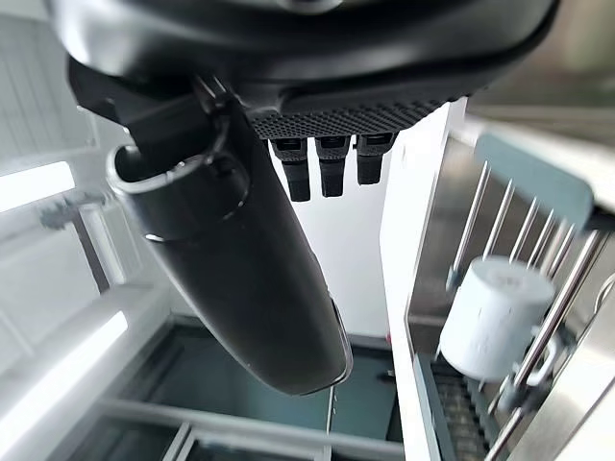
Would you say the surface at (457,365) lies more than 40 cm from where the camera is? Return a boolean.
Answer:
false
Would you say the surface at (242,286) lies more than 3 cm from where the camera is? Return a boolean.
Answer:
true
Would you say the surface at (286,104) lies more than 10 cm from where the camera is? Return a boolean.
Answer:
false
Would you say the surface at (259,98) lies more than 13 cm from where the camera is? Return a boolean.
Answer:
false
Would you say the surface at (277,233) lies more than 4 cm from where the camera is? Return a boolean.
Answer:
true
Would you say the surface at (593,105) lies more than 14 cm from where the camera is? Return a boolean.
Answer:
true
